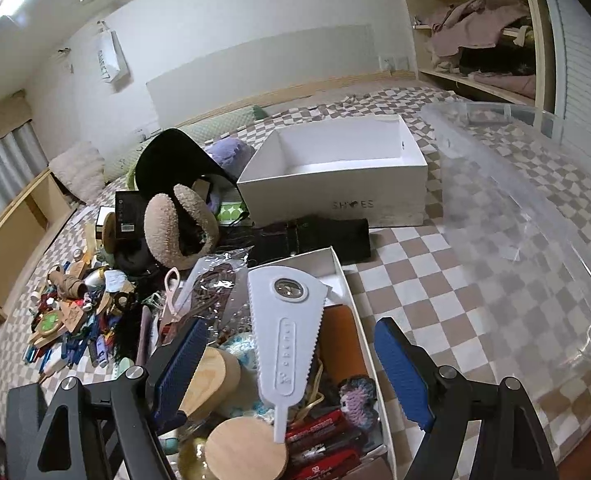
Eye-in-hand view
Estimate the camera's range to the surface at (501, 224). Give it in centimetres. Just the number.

17.1

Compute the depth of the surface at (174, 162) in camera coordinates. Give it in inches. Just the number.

16.7

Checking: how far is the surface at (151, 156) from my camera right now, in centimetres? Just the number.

41.3

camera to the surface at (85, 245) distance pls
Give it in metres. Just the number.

0.681

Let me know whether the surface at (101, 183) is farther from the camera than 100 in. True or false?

false

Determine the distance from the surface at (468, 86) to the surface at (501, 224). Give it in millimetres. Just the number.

1067

